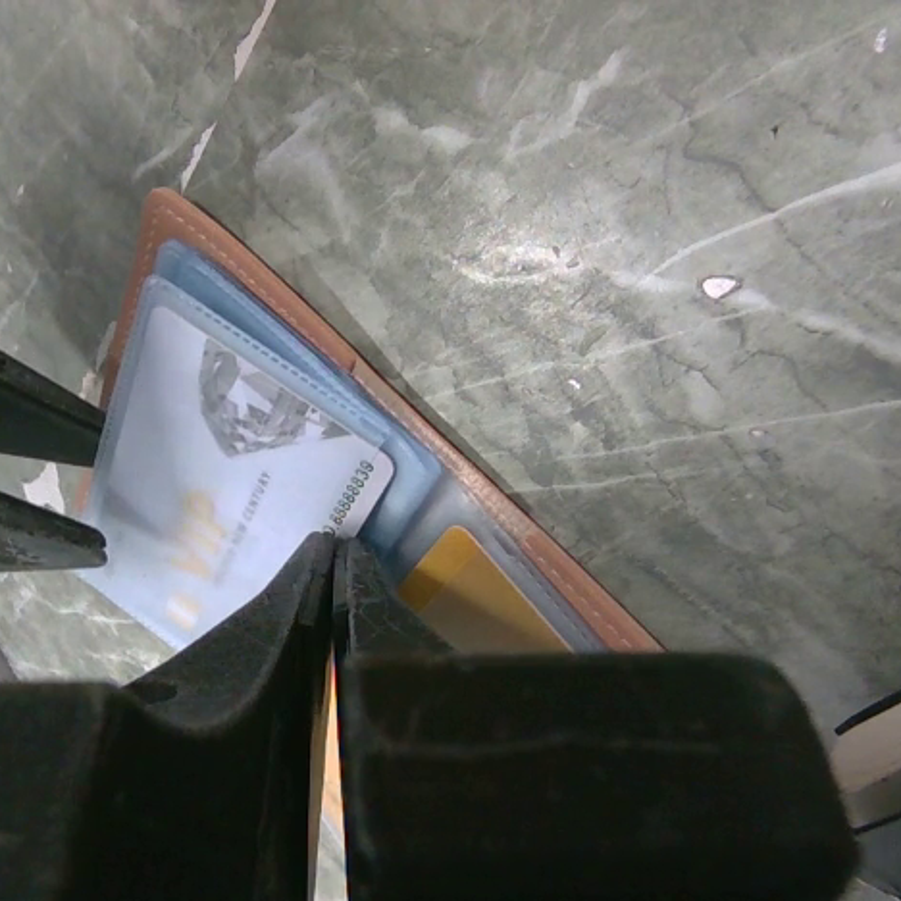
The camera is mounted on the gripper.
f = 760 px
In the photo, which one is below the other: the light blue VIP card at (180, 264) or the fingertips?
The fingertips.
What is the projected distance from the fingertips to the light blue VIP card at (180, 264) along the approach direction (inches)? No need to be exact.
Approx. 2 inches.
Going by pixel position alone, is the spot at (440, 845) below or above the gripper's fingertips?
Below.
